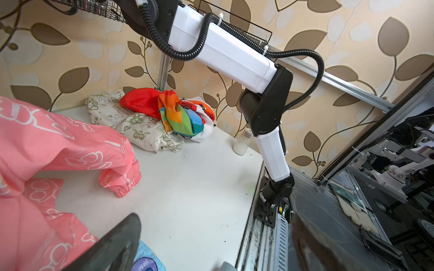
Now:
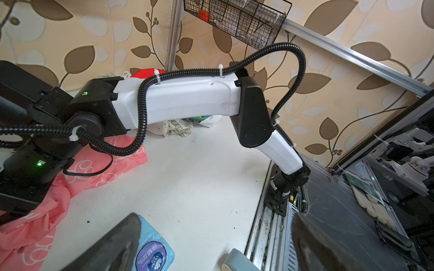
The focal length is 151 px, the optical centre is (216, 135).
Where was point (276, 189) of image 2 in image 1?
[265, 201]
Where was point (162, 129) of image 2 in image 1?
[154, 146]
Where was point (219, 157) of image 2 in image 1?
[210, 171]
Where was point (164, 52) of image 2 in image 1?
[157, 72]
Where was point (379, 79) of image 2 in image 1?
[351, 97]
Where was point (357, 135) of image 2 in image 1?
[337, 147]
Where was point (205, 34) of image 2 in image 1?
hidden
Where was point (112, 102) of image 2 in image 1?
moved
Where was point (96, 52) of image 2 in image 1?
[91, 72]
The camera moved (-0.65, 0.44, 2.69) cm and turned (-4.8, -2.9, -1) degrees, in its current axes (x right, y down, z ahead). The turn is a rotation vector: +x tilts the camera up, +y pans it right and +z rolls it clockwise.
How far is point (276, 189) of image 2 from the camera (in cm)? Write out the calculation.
Same point in image 1: (265, 201)
Lens distortion: small
With the camera's turn undone = (265, 201) rotated by (4.8, 2.9, 1) degrees = (271, 188)
Disparity in x = 271 - 276 = -5 px, too small to triangulate
Depth: about 50.1 cm
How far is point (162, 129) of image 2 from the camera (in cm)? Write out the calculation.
Same point in image 1: (154, 146)
Lens distortion: small
With the camera's turn undone = (154, 146) rotated by (4.8, 2.9, 1) degrees = (163, 132)
Disparity in y = 132 - 129 = 3 px, too small to triangulate
Depth: about 47.5 cm
